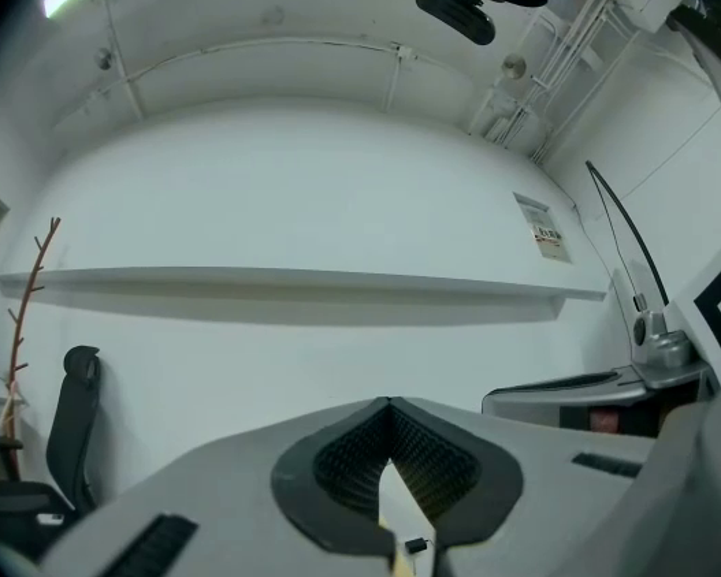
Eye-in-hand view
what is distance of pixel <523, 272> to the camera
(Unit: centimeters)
about 91.7 centimetres
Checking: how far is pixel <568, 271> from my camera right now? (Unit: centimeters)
about 101.2 centimetres
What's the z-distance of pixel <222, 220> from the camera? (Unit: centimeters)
about 79.6 centimetres
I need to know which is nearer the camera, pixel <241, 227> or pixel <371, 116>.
pixel <241, 227>
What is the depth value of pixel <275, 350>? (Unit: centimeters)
about 78.9 centimetres
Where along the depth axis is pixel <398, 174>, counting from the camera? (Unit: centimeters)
about 107.0 centimetres
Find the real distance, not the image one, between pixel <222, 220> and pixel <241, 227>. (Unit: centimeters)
about 10.9 centimetres
